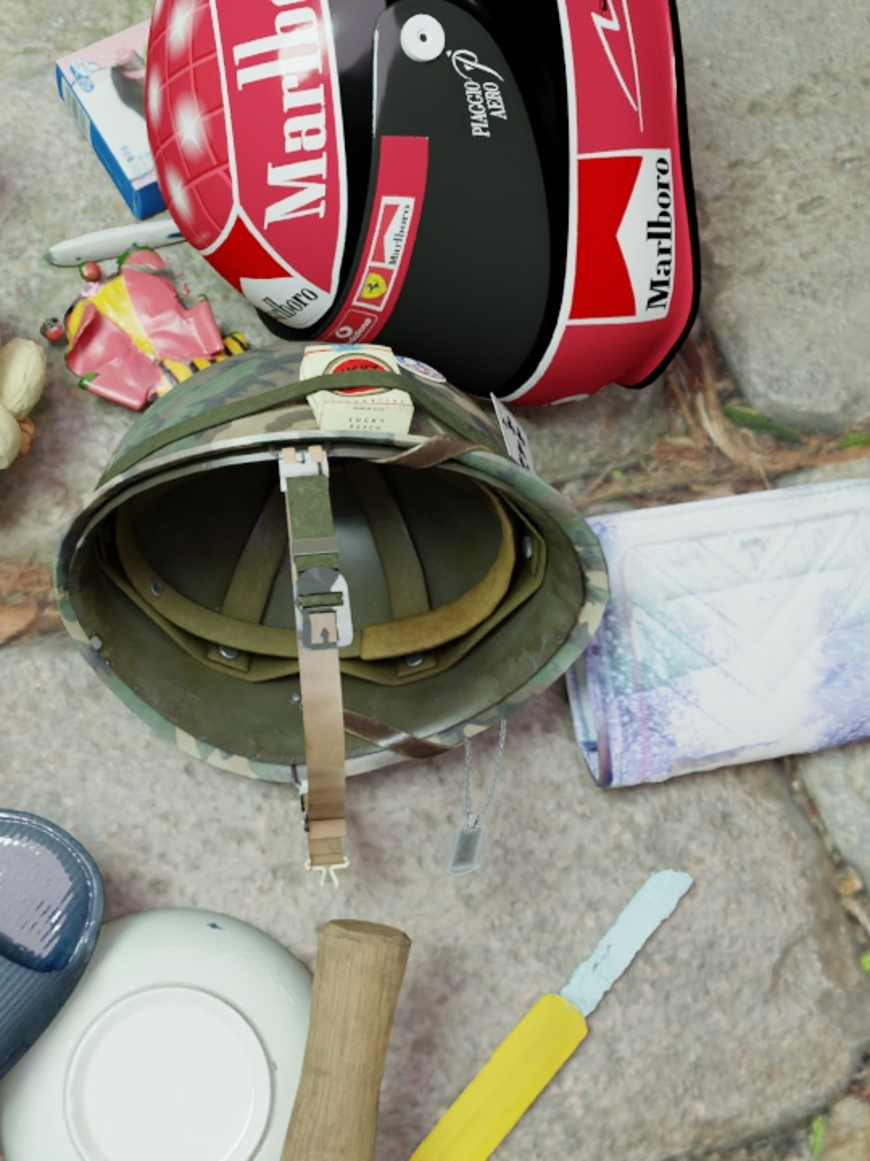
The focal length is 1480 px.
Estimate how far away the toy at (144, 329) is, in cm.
73.0
